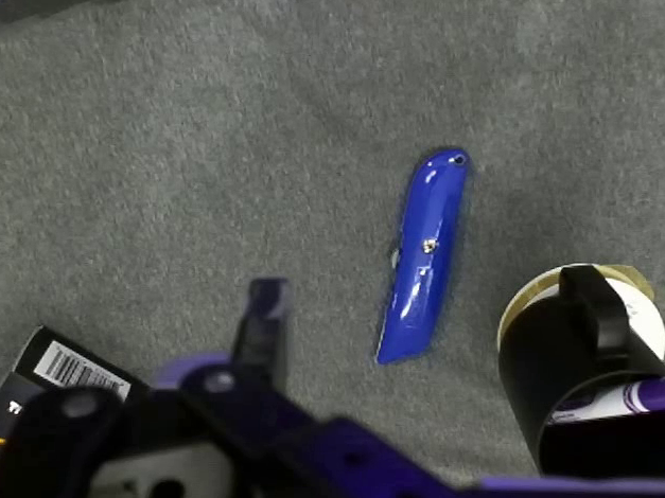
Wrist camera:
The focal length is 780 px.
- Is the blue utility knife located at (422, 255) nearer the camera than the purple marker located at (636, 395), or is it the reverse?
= purple marker
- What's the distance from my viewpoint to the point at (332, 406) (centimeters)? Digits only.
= 50.3
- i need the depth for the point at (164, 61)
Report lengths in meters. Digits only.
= 0.430
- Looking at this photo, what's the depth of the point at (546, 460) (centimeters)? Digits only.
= 40.8
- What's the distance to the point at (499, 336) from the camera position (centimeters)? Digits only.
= 47.9
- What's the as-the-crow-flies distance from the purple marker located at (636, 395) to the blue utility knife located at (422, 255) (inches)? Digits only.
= 5.7
